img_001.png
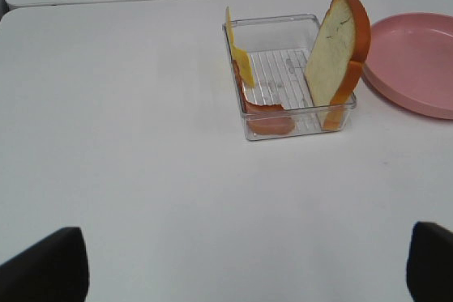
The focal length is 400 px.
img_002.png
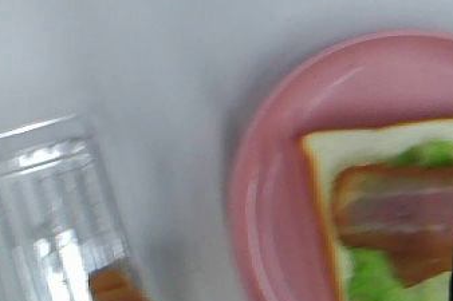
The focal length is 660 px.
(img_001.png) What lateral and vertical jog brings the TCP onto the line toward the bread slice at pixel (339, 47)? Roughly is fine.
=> 107 millimetres to the right and 18 millimetres up, then it's aligned.
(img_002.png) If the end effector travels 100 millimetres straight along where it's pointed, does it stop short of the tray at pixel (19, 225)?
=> yes
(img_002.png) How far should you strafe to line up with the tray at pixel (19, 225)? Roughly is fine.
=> Approximately 94 millimetres to the left.
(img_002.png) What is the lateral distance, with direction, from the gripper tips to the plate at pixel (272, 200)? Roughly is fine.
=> Probably 41 millimetres to the right.
